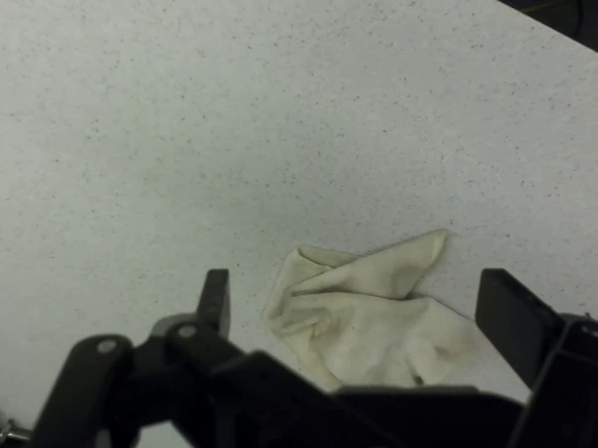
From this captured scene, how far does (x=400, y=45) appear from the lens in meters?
0.346

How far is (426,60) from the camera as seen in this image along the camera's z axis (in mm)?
350

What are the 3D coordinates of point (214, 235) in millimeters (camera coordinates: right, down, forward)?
(-77, 11, 410)

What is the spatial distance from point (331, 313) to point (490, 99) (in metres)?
0.216

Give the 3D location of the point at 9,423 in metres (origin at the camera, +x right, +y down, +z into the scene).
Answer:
(-0.331, 0.230, 0.504)

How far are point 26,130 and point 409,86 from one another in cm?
31.3

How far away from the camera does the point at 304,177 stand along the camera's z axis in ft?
1.272

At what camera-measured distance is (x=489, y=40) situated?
13.60 inches

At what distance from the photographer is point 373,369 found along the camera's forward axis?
460 mm

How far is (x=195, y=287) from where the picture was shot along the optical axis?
43.3cm

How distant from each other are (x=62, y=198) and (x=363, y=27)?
28.9 cm

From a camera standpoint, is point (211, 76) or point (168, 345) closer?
point (168, 345)

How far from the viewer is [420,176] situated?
1.268 ft

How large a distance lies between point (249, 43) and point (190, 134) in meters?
0.086

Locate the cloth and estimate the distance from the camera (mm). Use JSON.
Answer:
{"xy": [379, 337], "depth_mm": 409}

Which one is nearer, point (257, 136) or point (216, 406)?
point (216, 406)

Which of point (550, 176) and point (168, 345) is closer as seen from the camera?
point (168, 345)

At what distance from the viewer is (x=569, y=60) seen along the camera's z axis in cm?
35.1
